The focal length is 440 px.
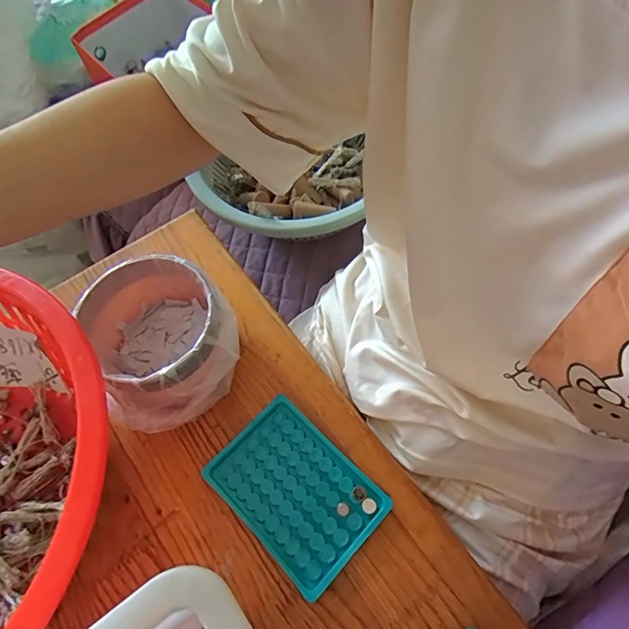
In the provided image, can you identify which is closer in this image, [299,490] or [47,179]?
[47,179]

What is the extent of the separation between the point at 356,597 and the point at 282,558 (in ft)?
0.199

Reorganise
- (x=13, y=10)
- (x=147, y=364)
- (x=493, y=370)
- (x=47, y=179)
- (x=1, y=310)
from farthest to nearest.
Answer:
(x=13, y=10) > (x=147, y=364) > (x=1, y=310) > (x=493, y=370) > (x=47, y=179)

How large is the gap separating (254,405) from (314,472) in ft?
0.265

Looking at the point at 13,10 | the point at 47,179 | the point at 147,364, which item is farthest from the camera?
the point at 13,10

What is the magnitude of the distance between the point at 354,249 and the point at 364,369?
0.202m

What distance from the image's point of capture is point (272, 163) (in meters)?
0.344

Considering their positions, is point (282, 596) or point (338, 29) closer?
point (338, 29)

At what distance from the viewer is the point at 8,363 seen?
39.9cm

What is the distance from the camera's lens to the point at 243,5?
247mm

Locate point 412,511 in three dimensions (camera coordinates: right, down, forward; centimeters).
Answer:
(7.9, 15.9, 35.3)

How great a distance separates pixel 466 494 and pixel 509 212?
0.256 metres

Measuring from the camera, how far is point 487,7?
204 millimetres

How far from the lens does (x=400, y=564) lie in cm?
33.3

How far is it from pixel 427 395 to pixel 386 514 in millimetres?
101

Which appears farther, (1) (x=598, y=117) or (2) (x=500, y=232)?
(2) (x=500, y=232)

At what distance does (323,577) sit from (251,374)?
6.98 inches

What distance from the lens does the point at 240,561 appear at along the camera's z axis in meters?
0.343

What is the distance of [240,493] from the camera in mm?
362

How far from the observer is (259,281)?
0.580 meters

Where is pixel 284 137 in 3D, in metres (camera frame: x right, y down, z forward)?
(-0.022, -0.131, 0.324)

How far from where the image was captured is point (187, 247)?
0.480m

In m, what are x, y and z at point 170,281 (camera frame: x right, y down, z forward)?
(-0.132, -0.031, 0.403)
